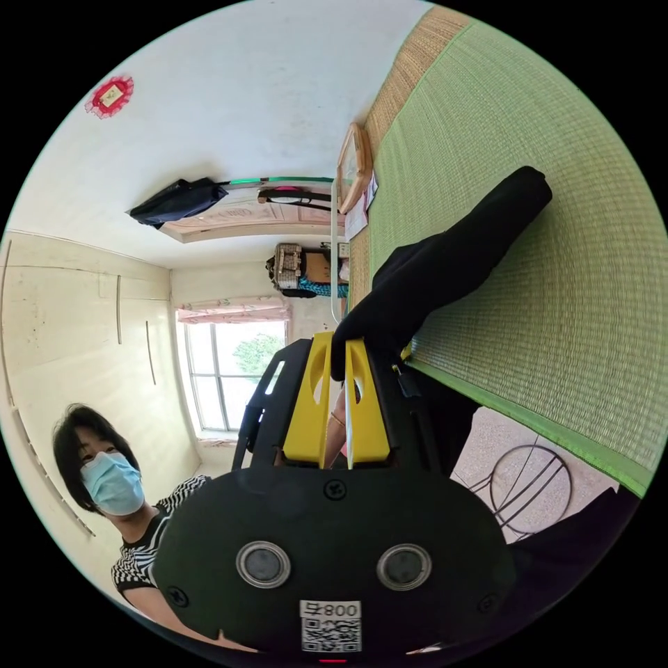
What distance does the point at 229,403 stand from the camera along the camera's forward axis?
322.4cm

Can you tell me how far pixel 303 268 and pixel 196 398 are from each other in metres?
3.203

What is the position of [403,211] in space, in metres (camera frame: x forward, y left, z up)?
(0.402, -0.165, 0.309)

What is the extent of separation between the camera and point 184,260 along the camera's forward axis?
2.187m

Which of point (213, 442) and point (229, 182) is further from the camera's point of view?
point (213, 442)

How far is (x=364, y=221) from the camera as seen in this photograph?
0.651 meters

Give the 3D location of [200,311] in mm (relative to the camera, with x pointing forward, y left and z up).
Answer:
(2628, 2151, 415)

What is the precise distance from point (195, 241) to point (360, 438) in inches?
99.22

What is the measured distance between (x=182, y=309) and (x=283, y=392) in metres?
3.578

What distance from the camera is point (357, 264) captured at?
0.816m

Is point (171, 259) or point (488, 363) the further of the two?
point (171, 259)

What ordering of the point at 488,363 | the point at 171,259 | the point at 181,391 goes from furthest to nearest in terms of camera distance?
1. the point at 181,391
2. the point at 171,259
3. the point at 488,363

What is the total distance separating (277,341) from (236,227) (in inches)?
71.01

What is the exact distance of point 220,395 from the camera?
124.65 inches

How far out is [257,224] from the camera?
1.703m

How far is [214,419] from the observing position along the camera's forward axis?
3271 millimetres

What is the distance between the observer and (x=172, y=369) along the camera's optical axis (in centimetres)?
259.2

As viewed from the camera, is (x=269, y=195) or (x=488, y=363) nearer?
(x=488, y=363)

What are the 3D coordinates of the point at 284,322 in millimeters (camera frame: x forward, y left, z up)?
(2908, 794, 232)

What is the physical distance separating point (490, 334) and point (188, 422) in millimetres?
4416

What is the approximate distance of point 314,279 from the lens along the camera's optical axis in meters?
2.237

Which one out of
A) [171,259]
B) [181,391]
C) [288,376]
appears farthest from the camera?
[181,391]

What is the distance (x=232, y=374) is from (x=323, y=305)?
2005 mm
